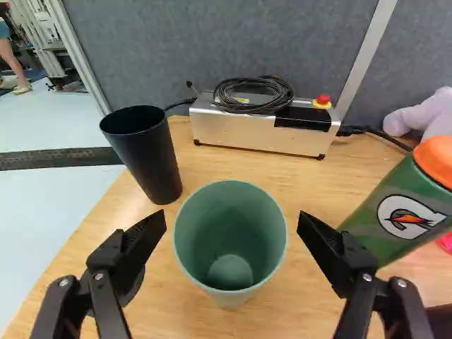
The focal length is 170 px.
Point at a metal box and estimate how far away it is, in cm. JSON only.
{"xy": [262, 130], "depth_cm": 40.4}
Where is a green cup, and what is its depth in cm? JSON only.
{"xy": [229, 236], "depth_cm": 22.5}
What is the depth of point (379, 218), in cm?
18.7
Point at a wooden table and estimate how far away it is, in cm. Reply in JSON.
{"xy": [269, 313], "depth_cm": 22.0}
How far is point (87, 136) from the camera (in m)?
1.722
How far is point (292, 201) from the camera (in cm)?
34.5
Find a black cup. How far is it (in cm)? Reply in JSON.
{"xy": [148, 155], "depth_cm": 24.1}
